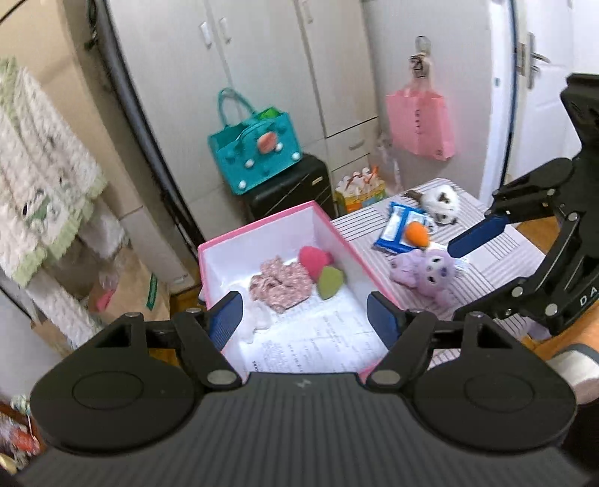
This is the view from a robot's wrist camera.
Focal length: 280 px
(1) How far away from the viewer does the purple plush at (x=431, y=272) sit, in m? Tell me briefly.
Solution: Roughly 0.382 meters from the viewpoint.
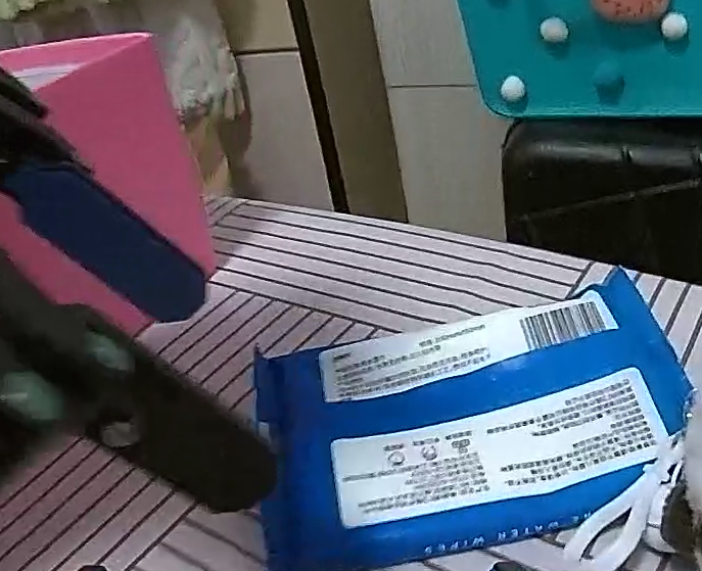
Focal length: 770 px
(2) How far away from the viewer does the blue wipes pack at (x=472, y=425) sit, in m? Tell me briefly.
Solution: Roughly 0.200 meters from the viewpoint.
